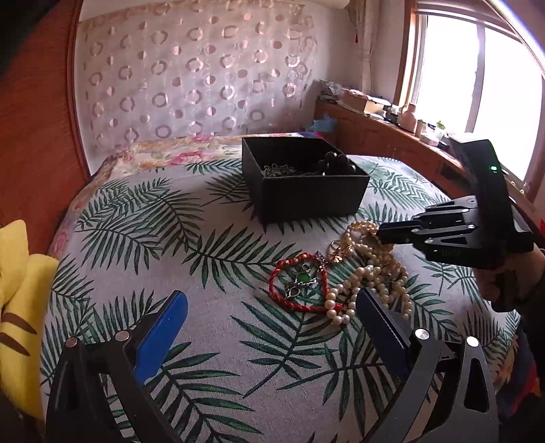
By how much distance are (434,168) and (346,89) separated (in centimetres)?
120.0

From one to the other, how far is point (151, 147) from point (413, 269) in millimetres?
1392

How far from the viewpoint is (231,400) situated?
0.327 feet

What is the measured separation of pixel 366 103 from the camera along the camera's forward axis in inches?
54.86

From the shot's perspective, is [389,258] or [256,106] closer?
[389,258]

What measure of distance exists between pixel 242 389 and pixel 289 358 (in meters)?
0.040

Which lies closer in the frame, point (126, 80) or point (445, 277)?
point (445, 277)

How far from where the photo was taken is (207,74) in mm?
1444

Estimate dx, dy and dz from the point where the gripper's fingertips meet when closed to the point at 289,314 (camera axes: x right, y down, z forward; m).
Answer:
(0.014, 0.029, 0.022)

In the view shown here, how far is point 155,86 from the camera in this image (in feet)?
4.342

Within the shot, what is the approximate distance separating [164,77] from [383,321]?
2.124m

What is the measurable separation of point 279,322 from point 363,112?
1.869 m

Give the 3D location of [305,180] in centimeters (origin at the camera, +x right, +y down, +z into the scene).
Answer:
(3.2, -5.0, 19.7)

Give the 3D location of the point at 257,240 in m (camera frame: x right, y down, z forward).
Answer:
(-0.015, 0.009, 0.208)

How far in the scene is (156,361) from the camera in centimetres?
6.6

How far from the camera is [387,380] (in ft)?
0.358

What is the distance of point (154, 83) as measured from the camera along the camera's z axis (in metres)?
1.301

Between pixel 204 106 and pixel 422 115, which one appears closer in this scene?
pixel 422 115

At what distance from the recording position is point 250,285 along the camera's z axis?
6.68 inches

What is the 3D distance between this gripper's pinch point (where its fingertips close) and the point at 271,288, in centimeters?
3.4

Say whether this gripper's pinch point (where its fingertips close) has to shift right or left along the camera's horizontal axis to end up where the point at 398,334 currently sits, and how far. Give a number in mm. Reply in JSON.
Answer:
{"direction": "right", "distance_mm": 52}

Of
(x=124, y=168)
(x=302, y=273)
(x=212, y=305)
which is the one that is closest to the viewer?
(x=212, y=305)

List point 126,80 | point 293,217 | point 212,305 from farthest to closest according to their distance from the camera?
point 126,80 > point 293,217 > point 212,305

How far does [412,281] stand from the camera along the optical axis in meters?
0.180

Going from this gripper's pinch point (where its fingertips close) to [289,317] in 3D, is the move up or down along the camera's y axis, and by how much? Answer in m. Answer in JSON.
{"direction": "down", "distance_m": 0.030}

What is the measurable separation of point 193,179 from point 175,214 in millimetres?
85

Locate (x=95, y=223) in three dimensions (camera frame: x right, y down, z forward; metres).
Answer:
(-0.232, -0.012, 0.203)
